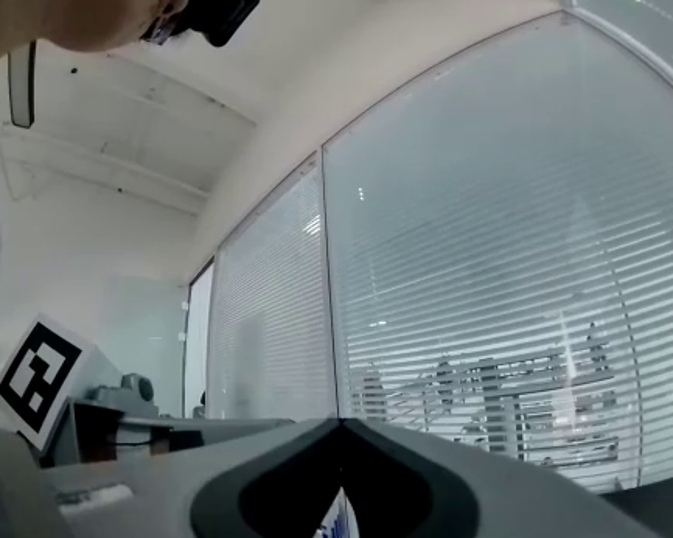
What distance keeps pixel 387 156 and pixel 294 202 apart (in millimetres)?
514

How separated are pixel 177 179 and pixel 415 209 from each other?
9.172 ft

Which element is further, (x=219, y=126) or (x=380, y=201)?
(x=219, y=126)

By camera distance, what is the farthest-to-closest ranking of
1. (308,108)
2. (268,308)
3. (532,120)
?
(308,108)
(268,308)
(532,120)

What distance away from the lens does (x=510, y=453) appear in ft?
1.014

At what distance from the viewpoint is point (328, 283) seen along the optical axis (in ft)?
2.625

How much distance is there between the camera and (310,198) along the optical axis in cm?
103.3

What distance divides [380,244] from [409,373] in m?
0.375

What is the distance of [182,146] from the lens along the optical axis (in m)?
2.100

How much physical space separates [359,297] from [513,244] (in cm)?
43.0

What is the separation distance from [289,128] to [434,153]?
113.7cm

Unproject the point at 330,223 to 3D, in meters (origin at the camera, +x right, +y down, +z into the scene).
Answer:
(-0.024, -0.174, 0.884)

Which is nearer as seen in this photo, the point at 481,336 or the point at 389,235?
the point at 481,336

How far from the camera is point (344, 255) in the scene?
0.785 metres

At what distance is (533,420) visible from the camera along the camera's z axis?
306 millimetres

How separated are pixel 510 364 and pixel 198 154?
2.932 metres

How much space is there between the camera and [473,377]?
1.370ft

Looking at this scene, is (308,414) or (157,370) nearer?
(308,414)

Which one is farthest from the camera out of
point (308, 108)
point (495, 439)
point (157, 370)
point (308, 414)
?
point (157, 370)

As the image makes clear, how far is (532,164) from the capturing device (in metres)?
0.439

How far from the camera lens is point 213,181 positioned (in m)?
2.480

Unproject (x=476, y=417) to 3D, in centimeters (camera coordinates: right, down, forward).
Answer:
(29.2, 30.3, 38.3)

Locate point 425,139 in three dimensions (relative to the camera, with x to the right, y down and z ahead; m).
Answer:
(0.275, -0.418, 0.681)
